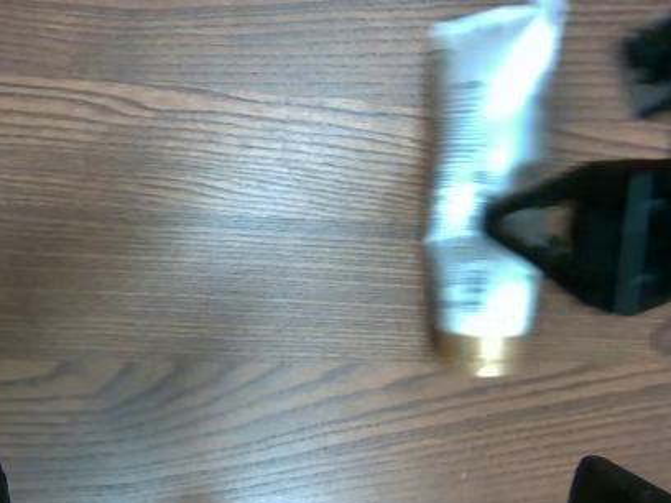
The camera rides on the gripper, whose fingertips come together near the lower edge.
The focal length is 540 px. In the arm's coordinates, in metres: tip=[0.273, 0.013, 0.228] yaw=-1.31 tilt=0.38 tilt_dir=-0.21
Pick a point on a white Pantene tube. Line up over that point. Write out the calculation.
White Pantene tube: pixel (497, 43)
Going straight down, the gripper lands at: (208, 305)
Offset right in the image ≈ 0.175 m
Offset up in the image ≈ 0.161 m
Image right, in the arm's axes = (cos(yaw), sin(yaw)) = (cos(-1.31), sin(-1.31)) = (0.258, -0.966)
Image up, in the arm's axes = (-sin(yaw), cos(yaw)) = (0.966, 0.258)
Move = offset right * image right + offset up * image up = 0.175 * (0.258, -0.966) + 0.161 * (0.966, 0.258) = (0.201, -0.128) m
Target = tip + move = (0.273, 0.013) + (0.201, -0.128) = (0.474, -0.115) m
Distance to move = sqrt(0.201^2 + (-0.128)^2) = 0.238 m
Lined up to begin with (within 0.02 m)? 0.238 >= 0.02, so no
